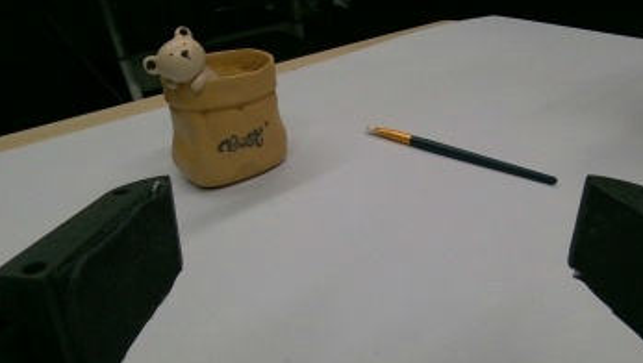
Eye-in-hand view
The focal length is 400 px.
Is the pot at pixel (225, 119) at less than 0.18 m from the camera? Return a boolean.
False
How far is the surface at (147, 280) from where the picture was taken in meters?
I'd estimate 0.079 m.
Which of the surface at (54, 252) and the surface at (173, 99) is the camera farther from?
The surface at (173, 99) sits farther back.
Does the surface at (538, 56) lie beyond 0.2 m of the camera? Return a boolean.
True
